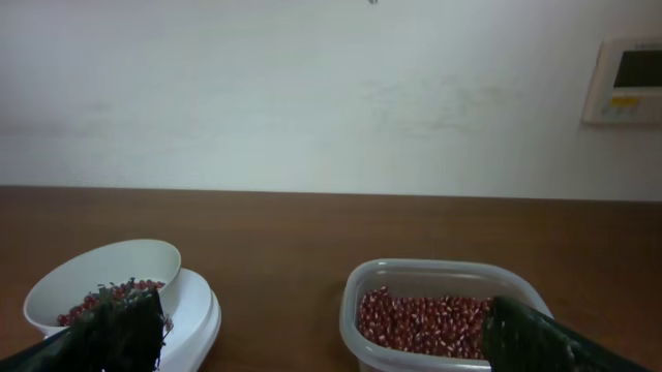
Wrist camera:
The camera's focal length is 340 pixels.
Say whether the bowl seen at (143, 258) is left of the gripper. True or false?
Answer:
True
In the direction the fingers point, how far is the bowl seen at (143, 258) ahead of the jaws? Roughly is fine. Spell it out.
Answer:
Eight inches
